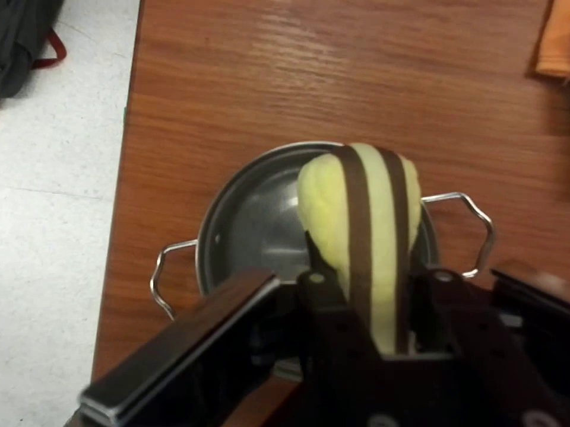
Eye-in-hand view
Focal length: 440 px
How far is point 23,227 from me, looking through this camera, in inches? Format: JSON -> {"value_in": 41.9}
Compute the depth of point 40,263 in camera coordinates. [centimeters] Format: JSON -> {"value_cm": 106.4}
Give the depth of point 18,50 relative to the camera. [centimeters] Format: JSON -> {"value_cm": 95.1}
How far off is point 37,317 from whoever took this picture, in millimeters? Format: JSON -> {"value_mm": 1068}
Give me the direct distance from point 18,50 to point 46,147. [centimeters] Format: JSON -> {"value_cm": 22.1}
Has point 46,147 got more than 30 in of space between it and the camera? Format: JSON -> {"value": true}
